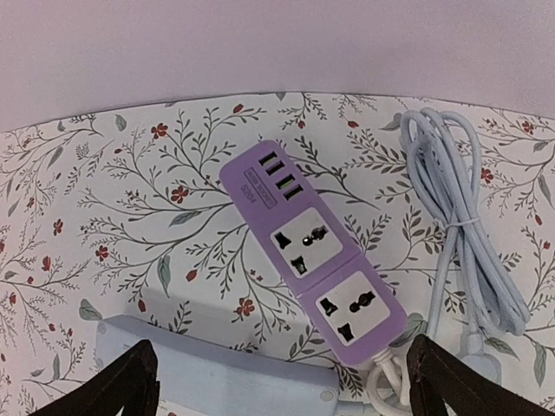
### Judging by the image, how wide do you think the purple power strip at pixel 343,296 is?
4.7 centimeters

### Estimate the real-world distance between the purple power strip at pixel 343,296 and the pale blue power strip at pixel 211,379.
9.6 centimeters

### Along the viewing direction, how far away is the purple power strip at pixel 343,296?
16.5 centimeters

